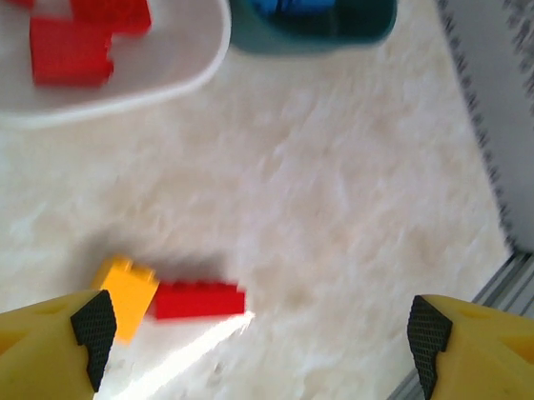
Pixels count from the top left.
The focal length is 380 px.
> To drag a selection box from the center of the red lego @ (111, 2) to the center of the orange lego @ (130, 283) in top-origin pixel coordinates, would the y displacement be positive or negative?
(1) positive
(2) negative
(1) positive
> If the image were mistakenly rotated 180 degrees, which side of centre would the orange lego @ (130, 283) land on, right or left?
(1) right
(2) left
(1) right
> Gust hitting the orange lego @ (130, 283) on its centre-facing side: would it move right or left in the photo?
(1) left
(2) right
(1) left
